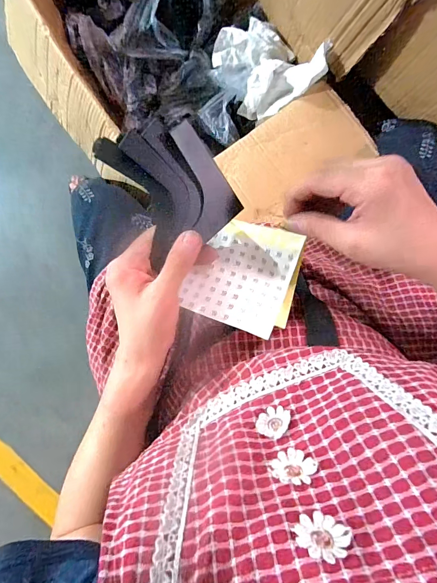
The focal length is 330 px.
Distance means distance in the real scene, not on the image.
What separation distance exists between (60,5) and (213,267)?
26.19 inches

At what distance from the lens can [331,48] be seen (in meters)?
0.531

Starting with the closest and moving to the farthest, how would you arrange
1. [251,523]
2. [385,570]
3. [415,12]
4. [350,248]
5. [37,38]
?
[385,570], [251,523], [350,248], [415,12], [37,38]

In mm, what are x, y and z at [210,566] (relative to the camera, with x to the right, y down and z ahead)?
(-4, 139, 170)

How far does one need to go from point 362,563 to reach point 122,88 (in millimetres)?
820

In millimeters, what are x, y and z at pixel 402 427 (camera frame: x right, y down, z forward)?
(112, 83, 204)

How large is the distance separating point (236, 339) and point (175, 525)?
0.165m

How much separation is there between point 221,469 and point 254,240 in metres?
0.221

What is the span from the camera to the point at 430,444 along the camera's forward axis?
192 millimetres

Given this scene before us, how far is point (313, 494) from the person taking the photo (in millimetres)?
199

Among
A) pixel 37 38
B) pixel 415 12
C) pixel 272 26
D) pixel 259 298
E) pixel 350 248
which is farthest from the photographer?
pixel 272 26

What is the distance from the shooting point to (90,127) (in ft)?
1.981

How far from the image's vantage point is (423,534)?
0.550 ft

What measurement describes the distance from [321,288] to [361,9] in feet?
1.333

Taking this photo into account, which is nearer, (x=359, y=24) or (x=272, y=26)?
(x=359, y=24)

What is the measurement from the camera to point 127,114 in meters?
0.685

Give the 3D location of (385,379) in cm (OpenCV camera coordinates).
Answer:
(11.8, 6.2, 23.7)

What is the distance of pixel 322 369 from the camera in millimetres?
264

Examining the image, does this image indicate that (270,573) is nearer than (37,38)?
Yes

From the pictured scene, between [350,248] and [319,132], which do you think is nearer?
[350,248]

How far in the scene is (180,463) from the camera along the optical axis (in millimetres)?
231

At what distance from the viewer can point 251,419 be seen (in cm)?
24.8
